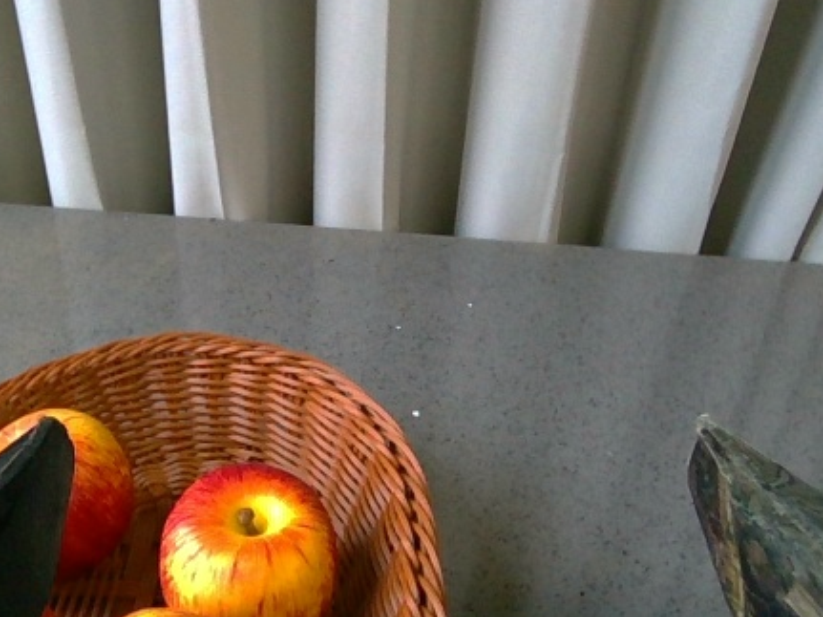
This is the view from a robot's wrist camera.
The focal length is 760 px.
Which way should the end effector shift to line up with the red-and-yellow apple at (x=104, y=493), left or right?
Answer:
Left
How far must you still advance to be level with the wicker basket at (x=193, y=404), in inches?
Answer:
About 9.9 inches
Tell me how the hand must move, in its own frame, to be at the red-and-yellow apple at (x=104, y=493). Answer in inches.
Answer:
Left: 3.7 inches; down: 6.7 inches; forward: 6.3 inches
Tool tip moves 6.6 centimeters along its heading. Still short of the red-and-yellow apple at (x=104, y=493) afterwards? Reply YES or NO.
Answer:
YES
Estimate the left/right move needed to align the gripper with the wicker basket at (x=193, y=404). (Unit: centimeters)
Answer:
Left: 6.9 centimeters
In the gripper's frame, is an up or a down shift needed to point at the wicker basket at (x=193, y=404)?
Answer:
Down
